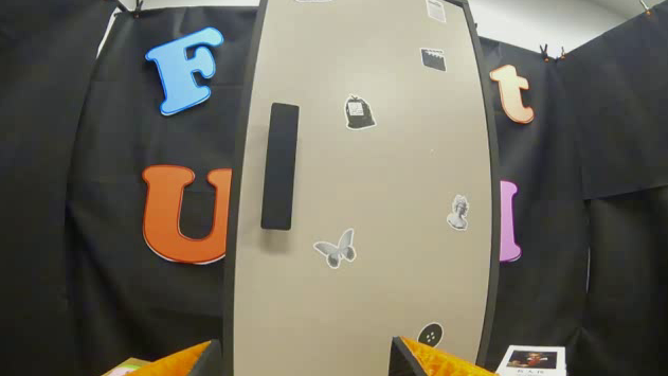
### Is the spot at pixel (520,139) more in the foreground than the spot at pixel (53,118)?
no

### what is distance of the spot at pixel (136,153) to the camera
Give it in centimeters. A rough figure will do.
86 centimeters

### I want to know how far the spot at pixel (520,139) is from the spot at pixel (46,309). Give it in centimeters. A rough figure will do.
164 centimeters

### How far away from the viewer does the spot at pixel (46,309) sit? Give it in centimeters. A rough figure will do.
61 centimeters

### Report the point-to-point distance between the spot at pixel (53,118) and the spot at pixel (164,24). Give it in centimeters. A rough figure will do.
57 centimeters

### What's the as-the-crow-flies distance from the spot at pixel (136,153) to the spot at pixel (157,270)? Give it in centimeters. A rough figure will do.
39 centimeters

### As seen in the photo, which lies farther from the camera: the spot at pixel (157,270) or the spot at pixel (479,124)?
the spot at pixel (157,270)

